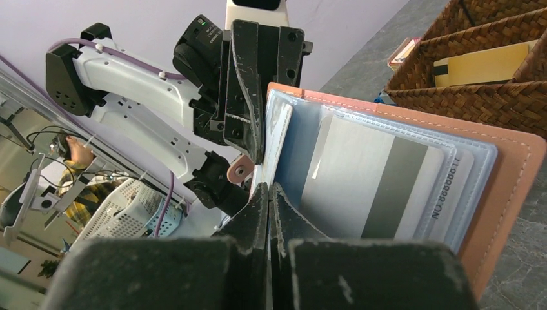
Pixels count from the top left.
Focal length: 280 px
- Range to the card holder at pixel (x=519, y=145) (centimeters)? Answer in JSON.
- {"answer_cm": 9.8}
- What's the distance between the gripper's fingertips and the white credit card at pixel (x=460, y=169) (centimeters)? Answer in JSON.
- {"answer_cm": 8.6}
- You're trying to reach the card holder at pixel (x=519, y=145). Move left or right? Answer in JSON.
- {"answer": "right"}
